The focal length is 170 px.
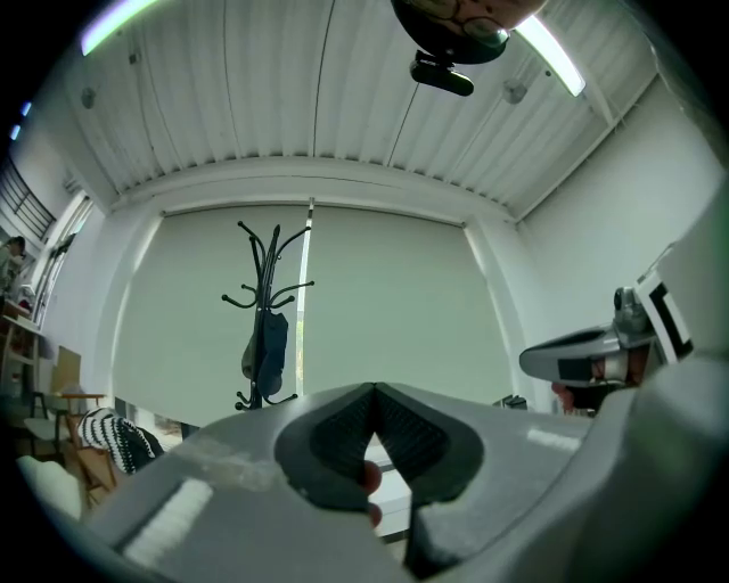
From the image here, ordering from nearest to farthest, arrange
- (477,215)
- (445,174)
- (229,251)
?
(229,251)
(445,174)
(477,215)

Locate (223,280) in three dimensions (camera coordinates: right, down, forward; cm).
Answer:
(-99.8, -9.0, 99.3)

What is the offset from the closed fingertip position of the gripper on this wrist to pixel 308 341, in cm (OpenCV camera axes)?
(-36.0, 23.2, 86.7)

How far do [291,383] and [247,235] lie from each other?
114.6 centimetres

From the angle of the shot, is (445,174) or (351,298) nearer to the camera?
(351,298)

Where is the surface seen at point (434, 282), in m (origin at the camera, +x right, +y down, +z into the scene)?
(0.553, -0.086, 1.349)

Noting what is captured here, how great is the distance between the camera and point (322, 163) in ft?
4.226

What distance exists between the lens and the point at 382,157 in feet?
4.468

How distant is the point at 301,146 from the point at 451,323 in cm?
196.3

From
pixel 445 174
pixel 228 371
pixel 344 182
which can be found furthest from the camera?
pixel 445 174

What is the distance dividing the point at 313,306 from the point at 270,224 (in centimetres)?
81.4

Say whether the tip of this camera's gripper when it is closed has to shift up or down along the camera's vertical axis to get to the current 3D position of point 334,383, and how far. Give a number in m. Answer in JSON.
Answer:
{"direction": "down", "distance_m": 0.463}

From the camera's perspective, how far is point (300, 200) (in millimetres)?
1371

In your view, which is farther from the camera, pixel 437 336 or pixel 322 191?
pixel 322 191

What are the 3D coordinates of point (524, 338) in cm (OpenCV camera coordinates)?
(131.8, 38.0, 111.4)

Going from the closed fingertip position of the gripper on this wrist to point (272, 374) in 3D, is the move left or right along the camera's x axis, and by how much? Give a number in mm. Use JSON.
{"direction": "left", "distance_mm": 280}

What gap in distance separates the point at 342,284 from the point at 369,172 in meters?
1.060

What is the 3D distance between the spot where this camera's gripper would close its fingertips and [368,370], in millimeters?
961

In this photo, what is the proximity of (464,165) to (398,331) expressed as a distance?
179.5cm

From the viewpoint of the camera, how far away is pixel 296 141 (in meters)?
1.135

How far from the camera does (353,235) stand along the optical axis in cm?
136.9

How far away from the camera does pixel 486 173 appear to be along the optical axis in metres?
1.441

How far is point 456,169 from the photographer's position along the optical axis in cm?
143.6

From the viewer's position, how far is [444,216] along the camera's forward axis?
1.689 meters

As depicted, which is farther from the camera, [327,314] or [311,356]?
[327,314]

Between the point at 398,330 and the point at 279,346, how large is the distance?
80.4 cm

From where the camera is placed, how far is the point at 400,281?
1.279 m
